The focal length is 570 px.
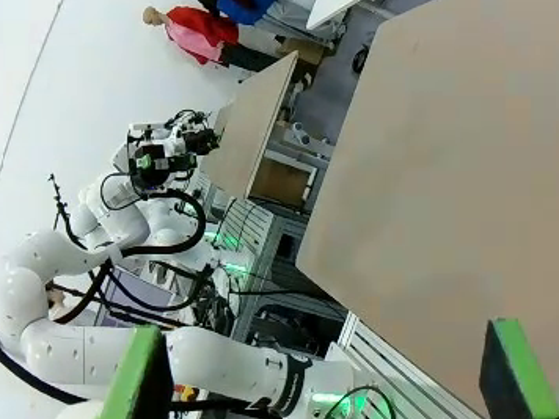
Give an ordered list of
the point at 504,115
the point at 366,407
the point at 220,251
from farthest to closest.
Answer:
the point at 220,251 > the point at 366,407 > the point at 504,115

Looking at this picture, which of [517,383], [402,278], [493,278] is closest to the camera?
[517,383]

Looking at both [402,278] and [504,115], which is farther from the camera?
[402,278]

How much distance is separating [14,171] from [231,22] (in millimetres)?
2441

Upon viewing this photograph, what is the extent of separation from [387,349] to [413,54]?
56.4 centimetres

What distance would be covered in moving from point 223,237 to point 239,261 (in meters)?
0.486

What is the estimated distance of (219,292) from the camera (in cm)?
227.8

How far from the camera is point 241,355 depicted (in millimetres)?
1041

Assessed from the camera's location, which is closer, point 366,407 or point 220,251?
point 366,407

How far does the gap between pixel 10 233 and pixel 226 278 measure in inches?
137.57

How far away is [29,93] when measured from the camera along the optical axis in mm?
4716

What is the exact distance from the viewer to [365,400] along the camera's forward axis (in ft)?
3.428

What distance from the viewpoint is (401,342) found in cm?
76.7

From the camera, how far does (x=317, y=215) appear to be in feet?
4.060

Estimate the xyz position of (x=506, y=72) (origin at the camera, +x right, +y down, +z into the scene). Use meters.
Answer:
(0.308, -0.184, 0.720)

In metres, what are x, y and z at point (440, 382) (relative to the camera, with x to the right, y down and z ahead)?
(0.191, 0.209, 0.648)

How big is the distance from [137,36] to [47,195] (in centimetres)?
166.3

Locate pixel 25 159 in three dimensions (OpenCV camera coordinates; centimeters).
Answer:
(-229.0, -43.0, 481.4)

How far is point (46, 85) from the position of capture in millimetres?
4758

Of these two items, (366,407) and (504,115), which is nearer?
(504,115)

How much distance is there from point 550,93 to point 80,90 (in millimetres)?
4858

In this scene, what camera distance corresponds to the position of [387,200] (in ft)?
3.140

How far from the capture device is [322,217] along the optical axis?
3.972 feet
